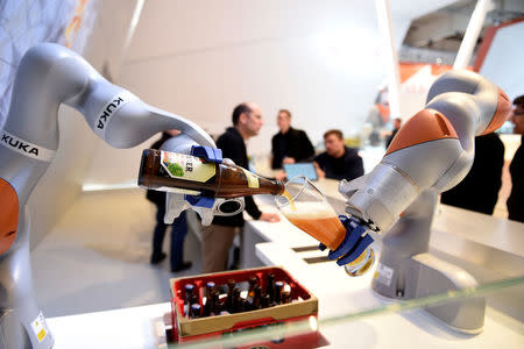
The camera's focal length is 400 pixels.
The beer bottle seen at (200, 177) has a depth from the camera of 67 centimetres.
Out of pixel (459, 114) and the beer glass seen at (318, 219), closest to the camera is the beer glass seen at (318, 219).
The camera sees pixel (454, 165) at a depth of 88 centimetres.
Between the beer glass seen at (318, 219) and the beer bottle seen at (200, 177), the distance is 25 centimetres.
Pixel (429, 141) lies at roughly 84 centimetres from the camera.
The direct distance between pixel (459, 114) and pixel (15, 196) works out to 97 centimetres.
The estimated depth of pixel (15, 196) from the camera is 80 centimetres.
